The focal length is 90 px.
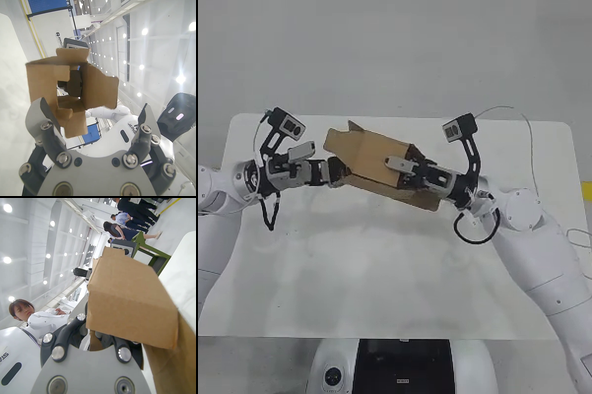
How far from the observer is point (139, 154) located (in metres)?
0.06

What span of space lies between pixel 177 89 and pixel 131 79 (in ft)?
8.50

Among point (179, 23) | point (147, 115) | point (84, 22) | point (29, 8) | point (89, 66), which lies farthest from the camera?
point (84, 22)

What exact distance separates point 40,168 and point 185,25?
15.018 ft

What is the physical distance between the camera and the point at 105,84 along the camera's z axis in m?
0.11

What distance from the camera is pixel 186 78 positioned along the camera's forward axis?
3.10 meters

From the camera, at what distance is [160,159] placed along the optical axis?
6.6 centimetres

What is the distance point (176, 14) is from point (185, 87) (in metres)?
2.59

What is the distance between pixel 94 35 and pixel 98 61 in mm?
2043

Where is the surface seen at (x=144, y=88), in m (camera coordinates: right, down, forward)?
(2.565, -0.528, 4.856)

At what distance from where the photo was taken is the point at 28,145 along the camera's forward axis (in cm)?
38.9

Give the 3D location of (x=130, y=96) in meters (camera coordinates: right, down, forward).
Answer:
(2.225, -0.107, 6.019)

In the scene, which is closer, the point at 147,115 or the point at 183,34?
the point at 147,115

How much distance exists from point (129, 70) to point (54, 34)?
4.49 meters

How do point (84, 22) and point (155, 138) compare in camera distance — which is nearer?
point (155, 138)

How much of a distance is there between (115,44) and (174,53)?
3.55m

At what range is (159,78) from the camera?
3970 millimetres

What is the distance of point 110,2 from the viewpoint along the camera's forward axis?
447.2 cm

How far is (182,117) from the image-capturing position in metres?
0.40

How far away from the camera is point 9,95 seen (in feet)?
1.15

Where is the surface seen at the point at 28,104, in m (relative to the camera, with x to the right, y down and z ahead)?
(-0.375, 0.034, 0.469)

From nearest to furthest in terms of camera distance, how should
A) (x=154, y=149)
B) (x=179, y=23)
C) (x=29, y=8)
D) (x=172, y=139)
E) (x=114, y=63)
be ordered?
(x=154, y=149) < (x=172, y=139) < (x=29, y=8) < (x=179, y=23) < (x=114, y=63)

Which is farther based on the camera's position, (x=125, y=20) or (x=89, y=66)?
(x=125, y=20)
